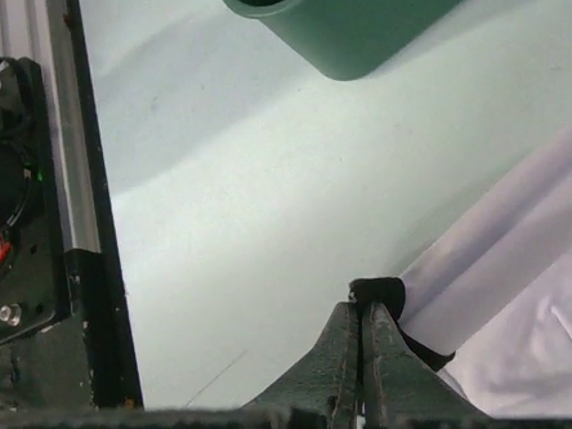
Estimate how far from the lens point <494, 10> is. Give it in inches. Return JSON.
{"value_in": 10.6}
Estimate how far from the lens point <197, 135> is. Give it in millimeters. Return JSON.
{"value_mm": 347}
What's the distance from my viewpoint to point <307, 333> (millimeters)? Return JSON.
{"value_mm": 277}
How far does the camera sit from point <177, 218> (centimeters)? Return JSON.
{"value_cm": 34.0}
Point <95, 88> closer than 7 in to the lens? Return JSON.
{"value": false}
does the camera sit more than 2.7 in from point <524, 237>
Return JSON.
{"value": true}
